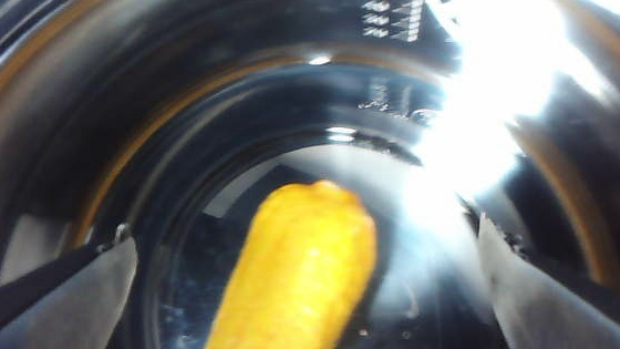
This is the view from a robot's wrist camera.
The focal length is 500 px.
What tool-frame translation puts the tip on the yellow corn at (x=292, y=290), in mm?
left by 5 millimetres, down by 18 millimetres, forward by 2 millimetres
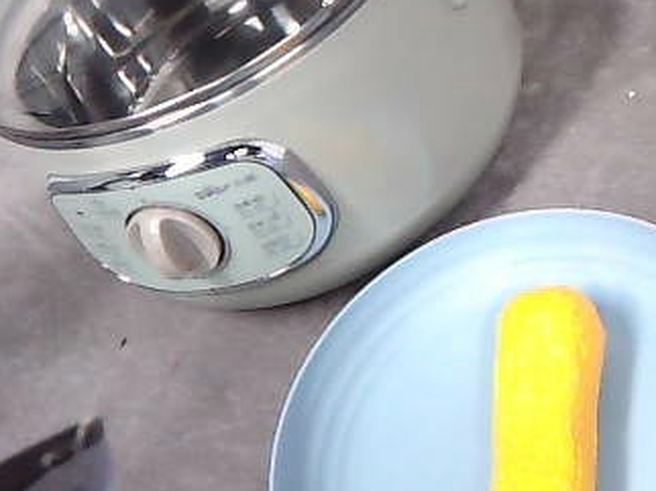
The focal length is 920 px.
What tool-frame translation puts the tip on the plate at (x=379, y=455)?
(A) left by 22 millimetres, up by 136 millimetres, forward by 208 millimetres
(B) right by 22 millimetres, up by 136 millimetres, forward by 208 millimetres
(C) right by 22 millimetres, down by 136 millimetres, forward by 208 millimetres
(D) left by 22 millimetres, down by 136 millimetres, forward by 208 millimetres
(D)
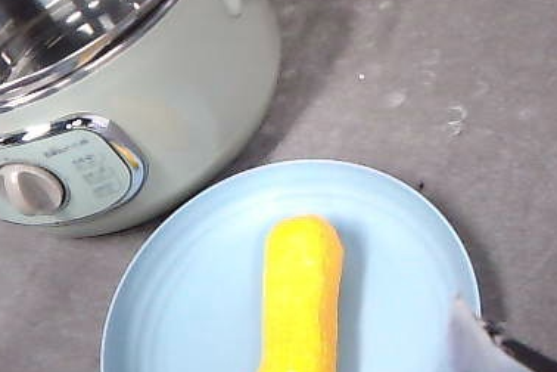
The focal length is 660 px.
What tool-frame translation puts the tip on the corn?
(A) right by 36 millimetres, up by 104 millimetres, forward by 153 millimetres
(B) left by 36 millimetres, up by 104 millimetres, forward by 153 millimetres
(C) left by 36 millimetres, down by 104 millimetres, forward by 153 millimetres
(D) right by 36 millimetres, down by 104 millimetres, forward by 153 millimetres
(D)
